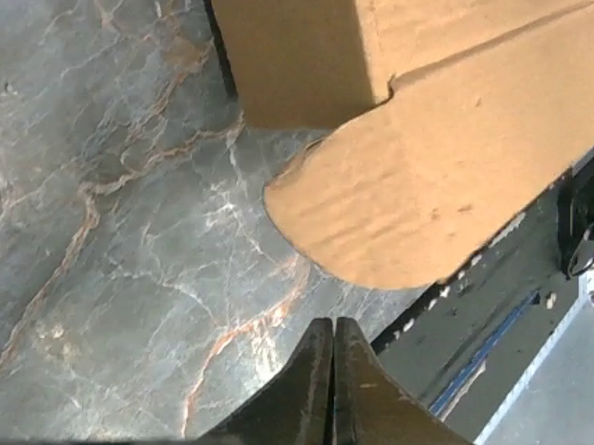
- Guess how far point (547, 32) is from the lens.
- 198 millimetres
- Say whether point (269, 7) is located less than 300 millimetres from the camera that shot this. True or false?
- true
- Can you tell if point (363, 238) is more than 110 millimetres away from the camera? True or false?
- true
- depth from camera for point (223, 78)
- 180 millimetres
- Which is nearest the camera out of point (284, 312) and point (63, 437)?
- point (63, 437)
